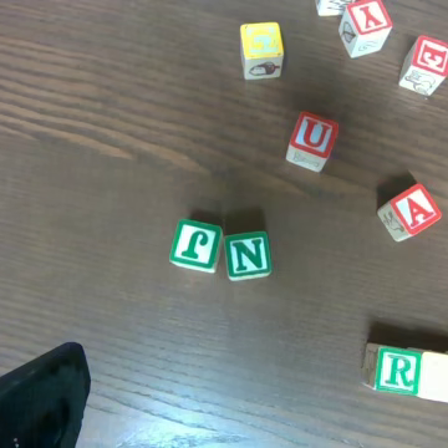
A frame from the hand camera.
Input: From this photo, how wide is the green-faced cube at (197, 238)?
Options: 0.3 inches | 1.2 inches | 0.6 inches
Output: 1.2 inches
